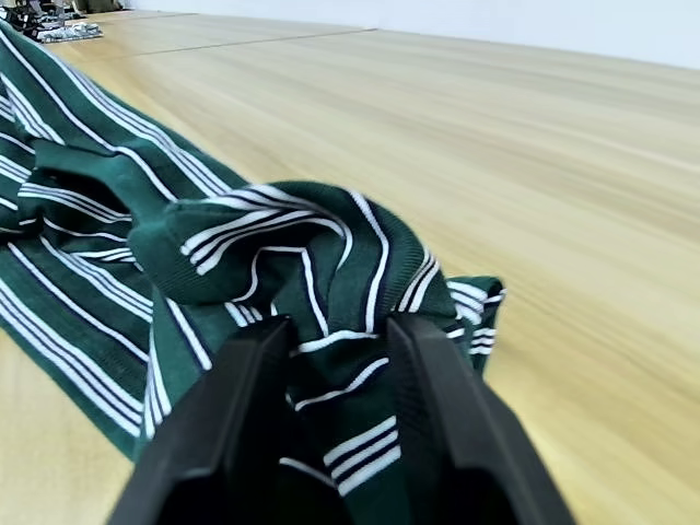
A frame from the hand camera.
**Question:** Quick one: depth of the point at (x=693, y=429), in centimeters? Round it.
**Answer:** 11 centimeters

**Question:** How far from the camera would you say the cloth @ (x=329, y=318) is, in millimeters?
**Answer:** 102 millimeters

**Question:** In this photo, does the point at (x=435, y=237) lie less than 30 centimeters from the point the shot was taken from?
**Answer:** yes

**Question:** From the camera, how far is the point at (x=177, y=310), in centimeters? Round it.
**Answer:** 11 centimeters

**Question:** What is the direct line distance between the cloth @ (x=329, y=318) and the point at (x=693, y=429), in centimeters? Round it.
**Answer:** 13 centimeters

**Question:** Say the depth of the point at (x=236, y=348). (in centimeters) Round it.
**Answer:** 8 centimeters

